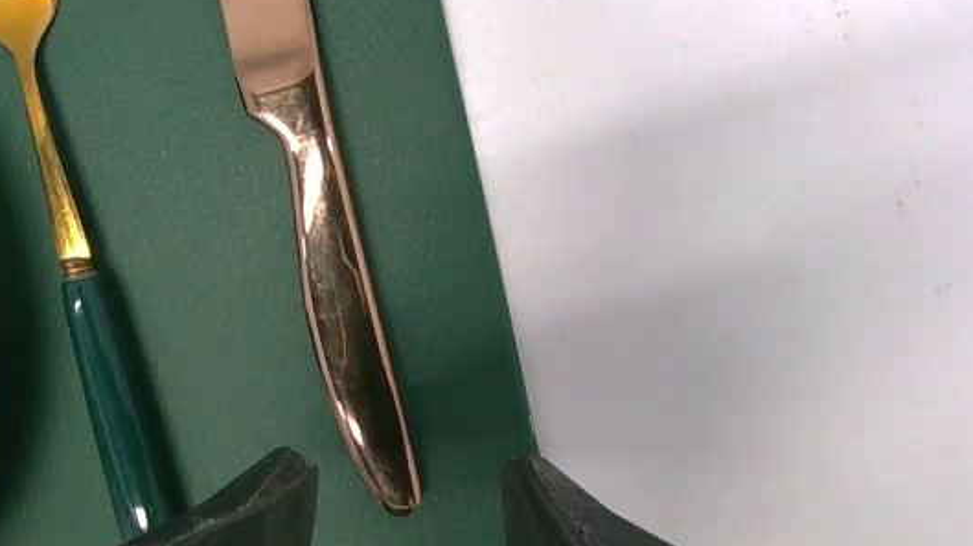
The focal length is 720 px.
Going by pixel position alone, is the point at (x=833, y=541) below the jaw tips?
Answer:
yes
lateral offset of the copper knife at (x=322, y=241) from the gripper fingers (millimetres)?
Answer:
left 20 millimetres
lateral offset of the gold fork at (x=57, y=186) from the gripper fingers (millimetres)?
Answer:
left 83 millimetres
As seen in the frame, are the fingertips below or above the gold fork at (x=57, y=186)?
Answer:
below
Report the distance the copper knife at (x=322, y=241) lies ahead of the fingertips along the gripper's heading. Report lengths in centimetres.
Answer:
5.1 centimetres
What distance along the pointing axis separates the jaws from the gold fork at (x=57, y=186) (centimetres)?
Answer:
6.1 centimetres
